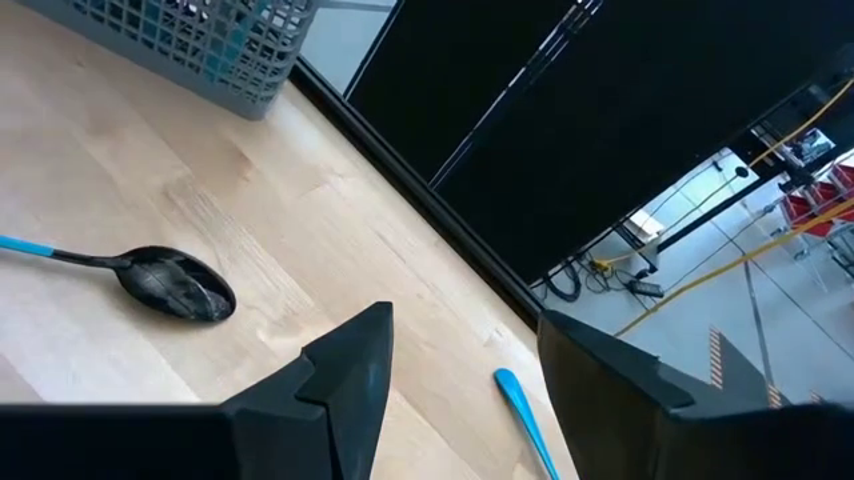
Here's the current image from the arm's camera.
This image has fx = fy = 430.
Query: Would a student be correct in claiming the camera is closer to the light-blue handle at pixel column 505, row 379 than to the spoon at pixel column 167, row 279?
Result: no
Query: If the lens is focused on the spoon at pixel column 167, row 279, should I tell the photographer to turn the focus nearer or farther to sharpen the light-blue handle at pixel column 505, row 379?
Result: farther
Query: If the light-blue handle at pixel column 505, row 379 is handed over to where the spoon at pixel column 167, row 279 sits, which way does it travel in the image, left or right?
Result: left
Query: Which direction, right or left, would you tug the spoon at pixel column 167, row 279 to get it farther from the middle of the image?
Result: left
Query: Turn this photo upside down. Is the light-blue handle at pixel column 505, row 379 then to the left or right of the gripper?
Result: left
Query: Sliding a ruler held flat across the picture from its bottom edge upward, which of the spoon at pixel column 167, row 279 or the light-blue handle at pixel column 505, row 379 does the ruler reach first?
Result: the light-blue handle
